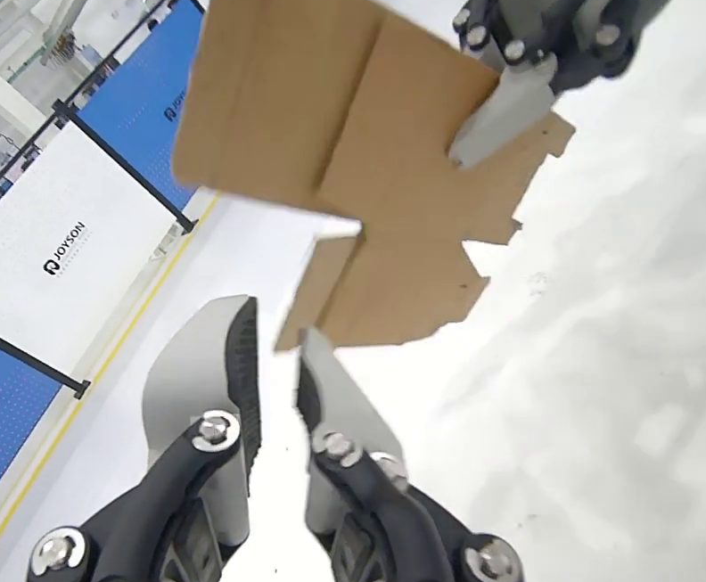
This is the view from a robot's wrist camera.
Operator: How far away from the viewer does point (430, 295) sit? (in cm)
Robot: The camera is 26.9cm from point (430, 295).
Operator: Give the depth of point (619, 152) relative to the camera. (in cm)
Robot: The depth is 42.6cm.
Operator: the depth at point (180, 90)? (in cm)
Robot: That's 303.5cm.
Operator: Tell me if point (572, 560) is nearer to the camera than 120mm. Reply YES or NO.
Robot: NO
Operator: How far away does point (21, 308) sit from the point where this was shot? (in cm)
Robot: It's about 214.5cm away.
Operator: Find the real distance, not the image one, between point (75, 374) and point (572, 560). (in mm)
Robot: Roughly 2789mm in a straight line.
